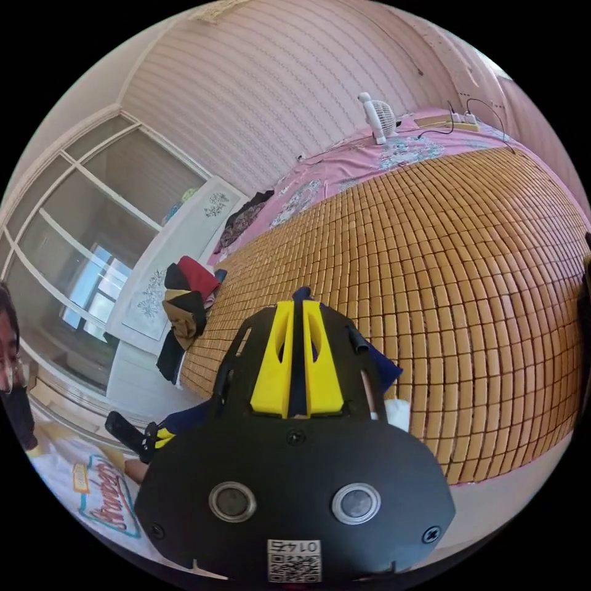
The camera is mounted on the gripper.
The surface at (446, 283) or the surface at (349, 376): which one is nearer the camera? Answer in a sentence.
Of the surface at (446, 283) and the surface at (349, 376), nearest the camera position is the surface at (349, 376).

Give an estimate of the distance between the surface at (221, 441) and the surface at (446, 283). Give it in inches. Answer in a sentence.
From the surface at (221, 441) to the surface at (446, 283) it is 13.0in.

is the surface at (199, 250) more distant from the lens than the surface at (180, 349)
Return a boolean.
true

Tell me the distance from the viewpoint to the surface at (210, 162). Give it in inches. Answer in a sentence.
By my estimate, the surface at (210, 162) is 53.8in from the camera.

